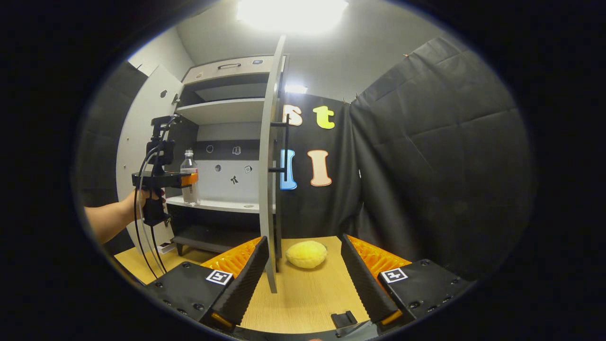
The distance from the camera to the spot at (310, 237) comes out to 1038 millimeters.
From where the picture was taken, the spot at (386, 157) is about 844 millimeters away.
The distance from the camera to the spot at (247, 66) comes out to 474 millimeters.
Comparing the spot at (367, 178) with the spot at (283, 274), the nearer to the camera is the spot at (283, 274).
